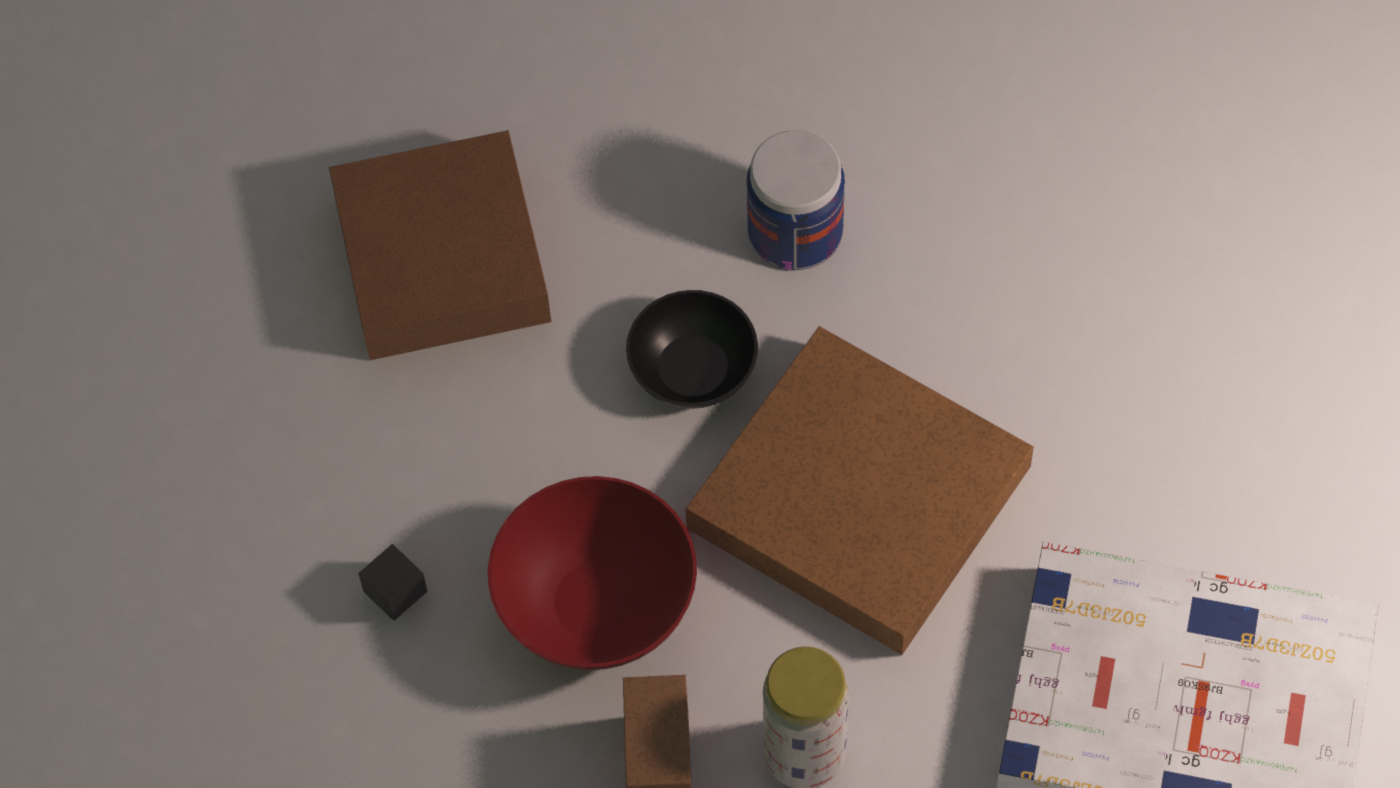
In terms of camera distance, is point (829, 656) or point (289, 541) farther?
point (289, 541)

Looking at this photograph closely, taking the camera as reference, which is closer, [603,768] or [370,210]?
[603,768]

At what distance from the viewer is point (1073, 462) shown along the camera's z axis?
280.0 cm

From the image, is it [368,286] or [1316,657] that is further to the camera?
[368,286]

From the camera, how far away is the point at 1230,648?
2.660m

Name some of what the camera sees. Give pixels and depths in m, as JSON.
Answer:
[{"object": "box", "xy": [859, 489], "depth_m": 2.749}, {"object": "jar", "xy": [795, 200], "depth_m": 2.799}]

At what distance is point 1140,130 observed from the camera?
2.950 metres

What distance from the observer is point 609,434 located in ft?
9.259

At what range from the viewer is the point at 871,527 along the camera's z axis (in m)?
2.733

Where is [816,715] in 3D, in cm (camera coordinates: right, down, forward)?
(8.9, 24.6, 253.9)

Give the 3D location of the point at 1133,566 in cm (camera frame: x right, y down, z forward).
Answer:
(35.1, 14.0, 269.5)

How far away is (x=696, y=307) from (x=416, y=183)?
0.877 ft

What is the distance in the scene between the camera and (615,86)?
2984mm

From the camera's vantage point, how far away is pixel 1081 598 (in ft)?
8.804

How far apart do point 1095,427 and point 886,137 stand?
0.336 meters

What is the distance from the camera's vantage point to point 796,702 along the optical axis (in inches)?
100.18

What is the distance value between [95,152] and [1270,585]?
1.102m

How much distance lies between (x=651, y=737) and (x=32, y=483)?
1.963 feet
